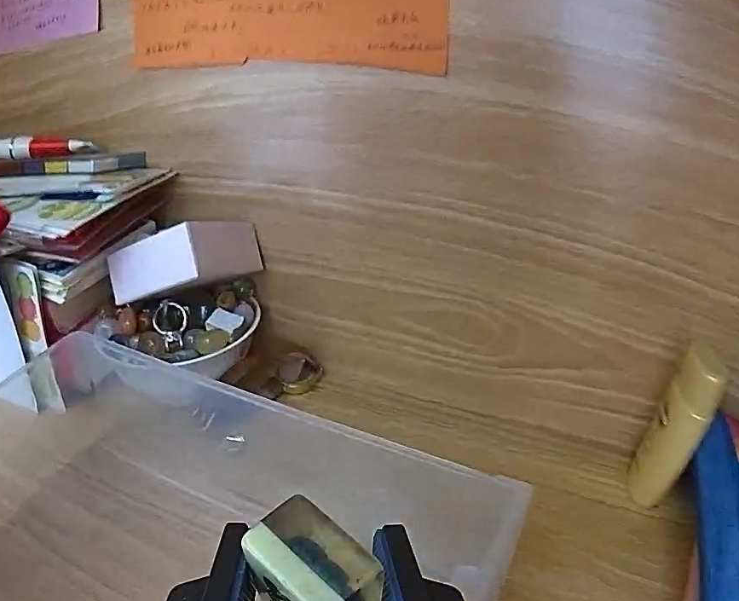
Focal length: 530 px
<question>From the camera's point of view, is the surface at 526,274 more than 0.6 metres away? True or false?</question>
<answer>False.</answer>
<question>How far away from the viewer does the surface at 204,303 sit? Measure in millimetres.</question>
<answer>321 millimetres.</answer>
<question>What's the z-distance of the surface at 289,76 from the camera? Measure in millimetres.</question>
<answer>295 millimetres.</answer>
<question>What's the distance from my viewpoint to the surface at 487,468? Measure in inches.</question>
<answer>12.0 inches.</answer>
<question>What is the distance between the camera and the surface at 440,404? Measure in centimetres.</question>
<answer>35.4 centimetres.</answer>
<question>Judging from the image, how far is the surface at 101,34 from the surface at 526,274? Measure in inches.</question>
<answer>13.0 inches.</answer>
